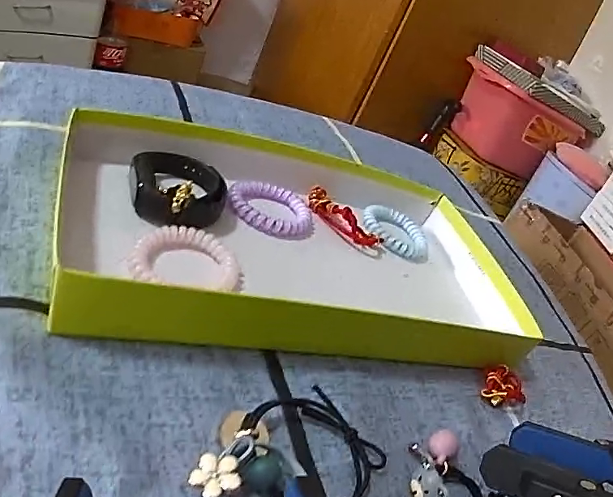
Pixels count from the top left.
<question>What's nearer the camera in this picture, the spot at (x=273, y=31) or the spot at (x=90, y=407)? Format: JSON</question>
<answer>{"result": "spot at (x=90, y=407)"}</answer>
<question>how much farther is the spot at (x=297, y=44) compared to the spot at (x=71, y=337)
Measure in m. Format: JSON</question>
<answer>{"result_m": 1.34}</answer>
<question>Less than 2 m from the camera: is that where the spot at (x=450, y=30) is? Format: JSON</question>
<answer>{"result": true}</answer>
